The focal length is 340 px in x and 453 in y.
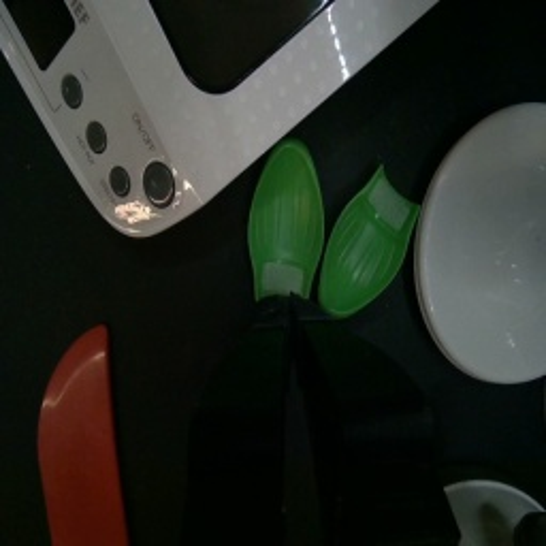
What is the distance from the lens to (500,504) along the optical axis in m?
0.172

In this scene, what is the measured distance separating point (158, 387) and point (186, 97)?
10.5 cm

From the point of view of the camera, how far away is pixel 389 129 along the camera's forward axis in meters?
0.159

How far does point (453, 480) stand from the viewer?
0.175 m

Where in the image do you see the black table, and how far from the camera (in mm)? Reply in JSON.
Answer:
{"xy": [193, 299], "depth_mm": 162}

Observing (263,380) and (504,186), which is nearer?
(263,380)

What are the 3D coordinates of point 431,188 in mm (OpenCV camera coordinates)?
(72, -28, 153)

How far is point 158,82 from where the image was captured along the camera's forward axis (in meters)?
0.119

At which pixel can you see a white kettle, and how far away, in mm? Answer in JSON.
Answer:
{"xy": [489, 235], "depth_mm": 158}

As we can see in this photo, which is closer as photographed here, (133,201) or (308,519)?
(133,201)

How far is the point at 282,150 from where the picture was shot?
0.476ft

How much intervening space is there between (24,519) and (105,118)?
0.160 m

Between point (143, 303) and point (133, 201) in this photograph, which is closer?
point (133, 201)

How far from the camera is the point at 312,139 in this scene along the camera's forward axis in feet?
0.514

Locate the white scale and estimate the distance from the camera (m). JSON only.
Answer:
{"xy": [214, 65], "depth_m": 0.120}

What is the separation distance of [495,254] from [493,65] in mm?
68

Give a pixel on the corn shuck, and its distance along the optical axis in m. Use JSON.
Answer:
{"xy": [288, 214], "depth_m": 0.145}

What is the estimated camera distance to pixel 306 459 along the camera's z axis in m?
0.175

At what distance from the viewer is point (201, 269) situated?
0.528 feet

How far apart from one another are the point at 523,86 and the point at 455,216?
0.199ft

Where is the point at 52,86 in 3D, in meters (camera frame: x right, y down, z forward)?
(-0.084, -0.052, 0.125)
